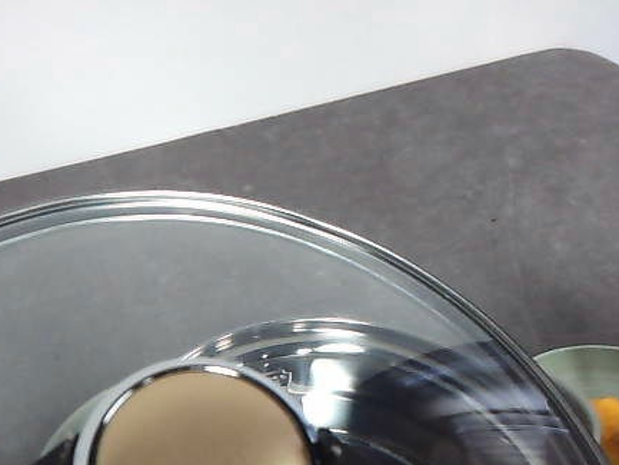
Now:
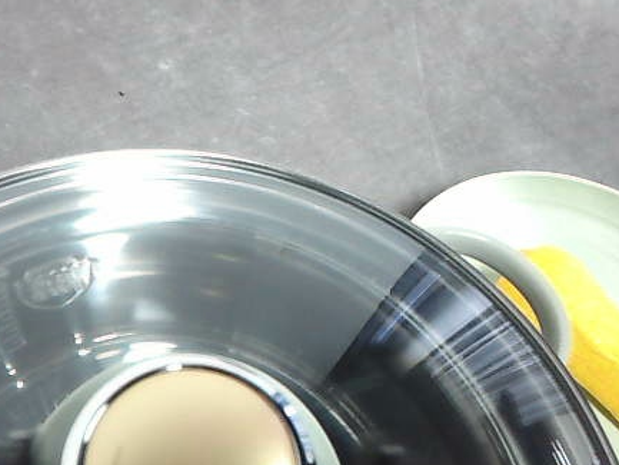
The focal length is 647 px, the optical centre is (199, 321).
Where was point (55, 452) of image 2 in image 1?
moved
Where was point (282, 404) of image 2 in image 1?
moved
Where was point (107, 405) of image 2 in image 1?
moved
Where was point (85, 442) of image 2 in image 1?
moved
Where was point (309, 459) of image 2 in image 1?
moved
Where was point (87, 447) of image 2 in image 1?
moved
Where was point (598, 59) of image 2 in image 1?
out of view
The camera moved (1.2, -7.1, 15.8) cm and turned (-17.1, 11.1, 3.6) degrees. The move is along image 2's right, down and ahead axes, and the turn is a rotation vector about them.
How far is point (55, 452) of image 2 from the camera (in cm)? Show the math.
Same point in image 1: it moved, so can't triangulate
Depth ~ 12.6 cm
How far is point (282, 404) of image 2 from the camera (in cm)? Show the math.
Same point in image 1: it moved, so can't triangulate
Depth ~ 12.5 cm
